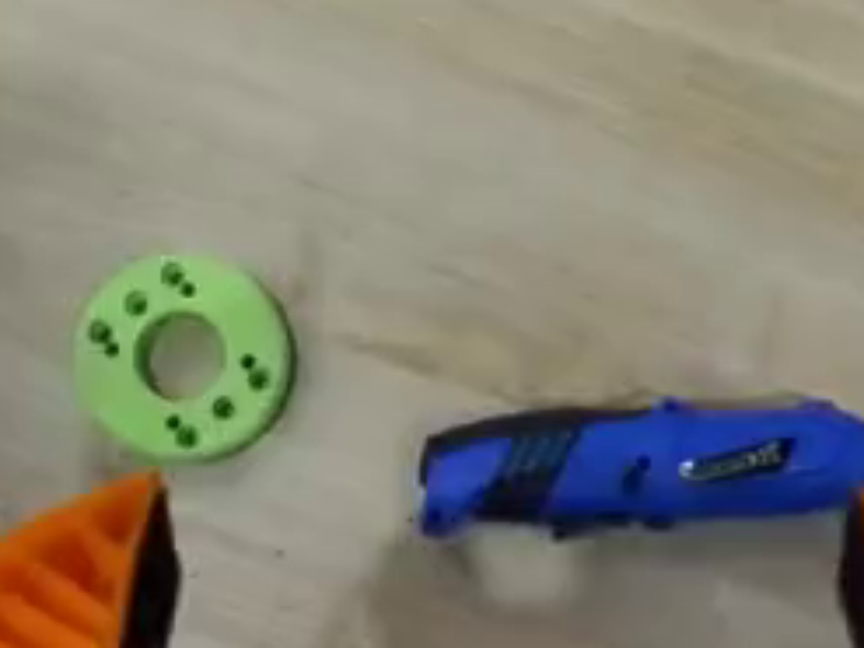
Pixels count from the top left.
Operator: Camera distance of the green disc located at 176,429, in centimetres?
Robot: I'd say 54.3 cm.
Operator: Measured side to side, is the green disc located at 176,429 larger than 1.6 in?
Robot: yes
